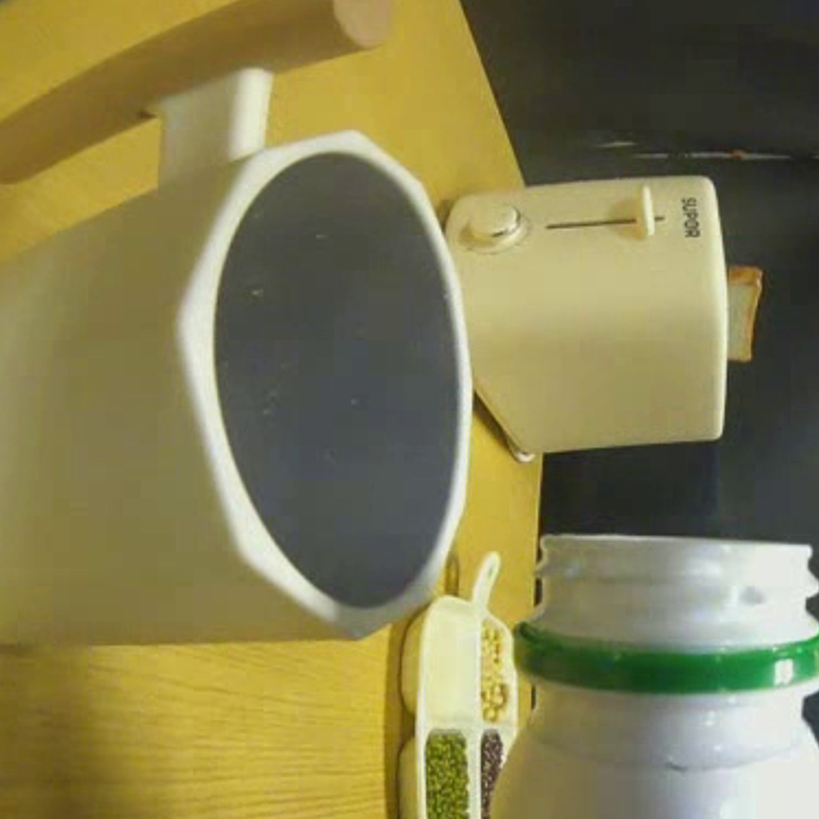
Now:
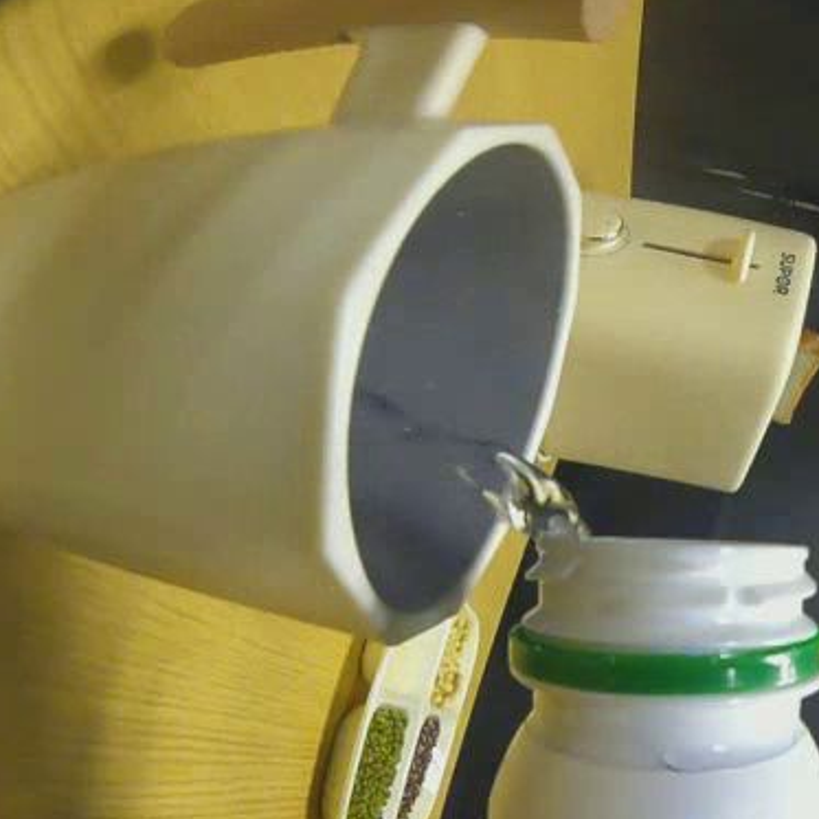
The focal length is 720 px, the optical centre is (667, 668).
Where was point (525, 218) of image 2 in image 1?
[384, 225]
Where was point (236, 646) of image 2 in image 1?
[270, 708]
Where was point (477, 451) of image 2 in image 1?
[416, 451]
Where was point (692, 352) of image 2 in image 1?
[629, 315]
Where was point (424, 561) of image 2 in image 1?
[380, 559]
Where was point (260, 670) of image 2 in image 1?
[302, 726]
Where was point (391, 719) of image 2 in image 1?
[447, 742]
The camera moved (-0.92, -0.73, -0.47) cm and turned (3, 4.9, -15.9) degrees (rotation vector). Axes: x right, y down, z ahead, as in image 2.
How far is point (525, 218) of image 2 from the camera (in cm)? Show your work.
In image 1: (384, 225)
Lens distortion: too large to triangulate
Estimated depth ≈ 10.1 cm
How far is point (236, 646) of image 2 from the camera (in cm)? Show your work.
In image 1: (270, 708)
Lens distortion: too large to triangulate
Estimated depth ≈ 23.8 cm
